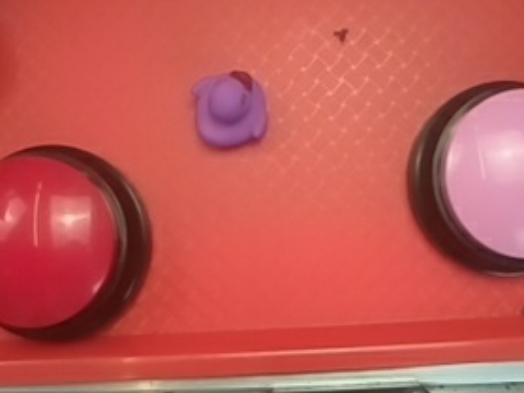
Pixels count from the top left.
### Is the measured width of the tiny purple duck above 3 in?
Nope

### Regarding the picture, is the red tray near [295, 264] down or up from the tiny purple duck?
Down

